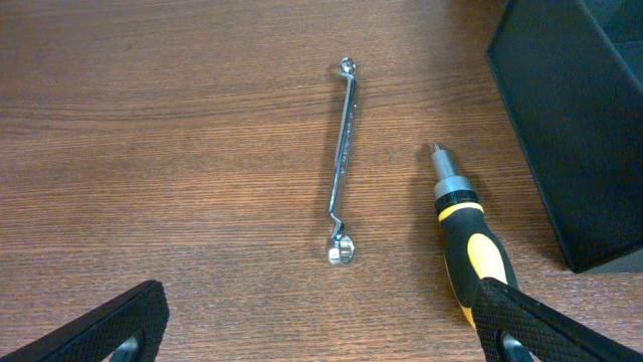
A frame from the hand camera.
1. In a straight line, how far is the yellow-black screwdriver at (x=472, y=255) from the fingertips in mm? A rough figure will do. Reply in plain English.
Around 99 millimeters to the yellow-black screwdriver at (x=472, y=255).
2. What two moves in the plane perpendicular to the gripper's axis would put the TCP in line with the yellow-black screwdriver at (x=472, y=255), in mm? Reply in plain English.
It's 75 millimeters to the right and 31 millimeters down.
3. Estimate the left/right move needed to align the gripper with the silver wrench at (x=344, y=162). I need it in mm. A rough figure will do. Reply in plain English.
15 millimeters to the right or so.
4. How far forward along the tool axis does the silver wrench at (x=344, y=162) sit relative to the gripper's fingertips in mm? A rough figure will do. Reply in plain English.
Around 136 millimeters forward.
